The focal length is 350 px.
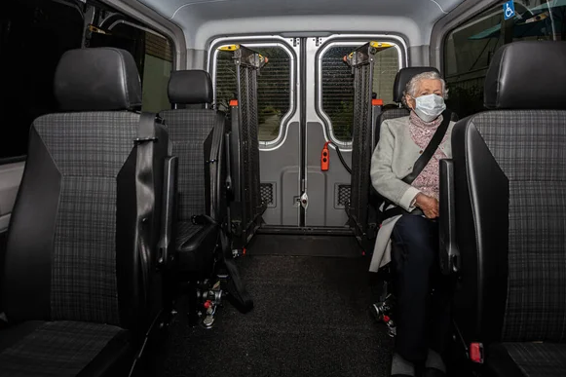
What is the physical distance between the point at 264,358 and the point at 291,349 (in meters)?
0.19

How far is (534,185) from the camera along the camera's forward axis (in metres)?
1.39

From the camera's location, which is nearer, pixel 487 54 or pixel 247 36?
pixel 487 54

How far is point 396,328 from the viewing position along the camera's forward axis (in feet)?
5.87

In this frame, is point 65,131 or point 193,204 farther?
point 193,204

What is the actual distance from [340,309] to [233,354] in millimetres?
929

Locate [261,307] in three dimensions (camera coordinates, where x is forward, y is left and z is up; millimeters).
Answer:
(2703, 168, -930)

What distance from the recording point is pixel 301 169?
434cm

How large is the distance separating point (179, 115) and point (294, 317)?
1933mm

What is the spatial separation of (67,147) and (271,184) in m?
2.98

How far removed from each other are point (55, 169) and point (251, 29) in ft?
10.4

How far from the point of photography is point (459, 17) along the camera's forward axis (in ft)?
10.9

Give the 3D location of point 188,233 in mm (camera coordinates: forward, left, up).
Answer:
(2493, 682, -324)

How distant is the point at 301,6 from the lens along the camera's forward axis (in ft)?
11.8

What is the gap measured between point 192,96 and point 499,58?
227 centimetres

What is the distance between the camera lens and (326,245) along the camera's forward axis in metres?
4.02

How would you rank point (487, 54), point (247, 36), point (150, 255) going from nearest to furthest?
point (150, 255), point (487, 54), point (247, 36)

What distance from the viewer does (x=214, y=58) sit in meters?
4.27

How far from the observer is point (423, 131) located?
2.13m

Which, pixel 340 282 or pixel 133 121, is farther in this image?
pixel 340 282

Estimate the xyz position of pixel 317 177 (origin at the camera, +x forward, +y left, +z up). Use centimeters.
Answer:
(433, -43, 13)

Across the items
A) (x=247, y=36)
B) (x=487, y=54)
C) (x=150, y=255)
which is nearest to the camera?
(x=150, y=255)

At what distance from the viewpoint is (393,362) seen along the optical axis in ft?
6.14
